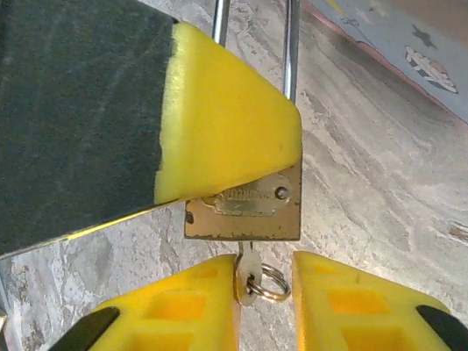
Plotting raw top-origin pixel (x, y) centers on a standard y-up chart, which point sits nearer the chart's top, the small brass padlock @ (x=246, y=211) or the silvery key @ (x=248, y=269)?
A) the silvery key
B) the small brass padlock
A) the silvery key
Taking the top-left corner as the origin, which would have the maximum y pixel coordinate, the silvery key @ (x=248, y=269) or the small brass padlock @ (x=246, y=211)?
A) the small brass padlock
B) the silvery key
B) the silvery key
